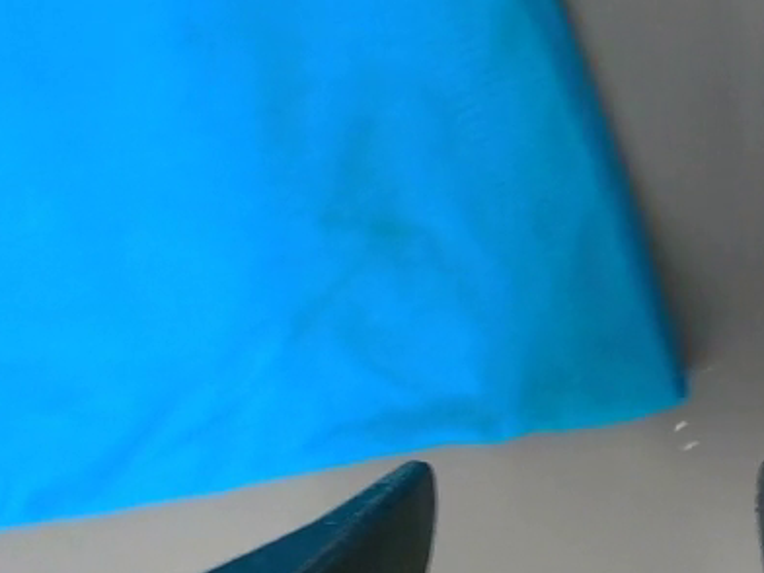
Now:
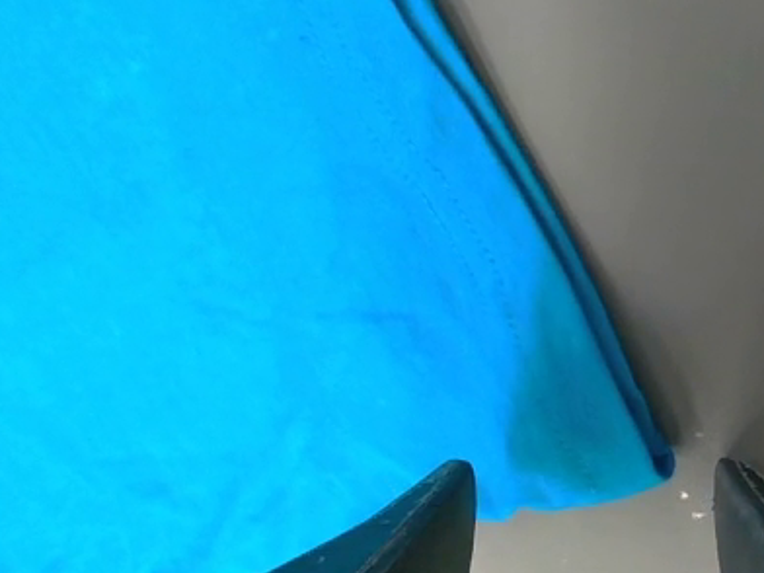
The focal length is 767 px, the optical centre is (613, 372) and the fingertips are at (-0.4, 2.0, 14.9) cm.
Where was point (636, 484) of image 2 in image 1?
[653, 405]
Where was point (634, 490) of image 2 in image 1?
[651, 411]
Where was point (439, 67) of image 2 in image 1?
out of view
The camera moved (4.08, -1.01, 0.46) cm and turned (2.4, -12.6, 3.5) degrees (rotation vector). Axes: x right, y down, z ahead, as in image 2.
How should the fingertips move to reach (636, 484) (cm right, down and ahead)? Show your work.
Match in image 1: (653, 405)
Lens distortion: small
Without the rotation = (653, 405) rotated by (-2.4, 12.6, -3.5) degrees = (830, 431)
Disparity in x = 830 - 636 = 194 px
Pixels from centre = 830 - 613 = 217 px
Depth = (focal length * move right - pixels from centre * move ahead) / disparity = (767 * 4.08 - 217 * 0.46) / 194 = (3129.36 - 99.82) / 194 = 3029.54 / 194 = 15.6 cm
Right of the camera = (x - centre x) * depth / focal length = (636 - 613) * 15.6 / 767 = 0.5 cm
Down from the camera = (y - centre y) * depth / focal length = (484 - 372) * 15.6 / 767 = 2.3 cm
From the fingertips = (right, down, depth) - fingertips = (0.5, 2.3, 15.6) - (-0.4, 2.0, 14.9) = (0.9, 0.3, 0.7) cm
Between the fingers? yes
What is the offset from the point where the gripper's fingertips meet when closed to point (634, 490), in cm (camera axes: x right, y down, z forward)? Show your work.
Match in image 1: (651, 411)
Lens distortion: small
Without the rotation = (651, 411) rotated by (-2.4, 12.6, -3.5) degrees = (829, 438)
Disparity in x = 829 - 634 = 195 px
Pixels from centre = 829 - 613 = 216 px
Depth = (focal length * move right - pixels from centre * move ahead) / disparity = (767 * 4.08 - 216 * 0.46) / 195 = (3129.36 - 99.36) / 195 = 3030 / 195 = 15.5 cm
Right of the camera = (x - centre x) * depth / focal length = (634 - 613) * 15.5 / 767 = 0.4 cm
Down from the camera = (y - centre y) * depth / focal length = (490 - 372) * 15.5 / 767 = 2.4 cm
From the fingertips = (right, down, depth) - fingertips = (0.4, 2.4, 15.5) - (-0.4, 2.0, 14.9) = (0.8, 0.4, 0.6) cm
Between the fingers? yes
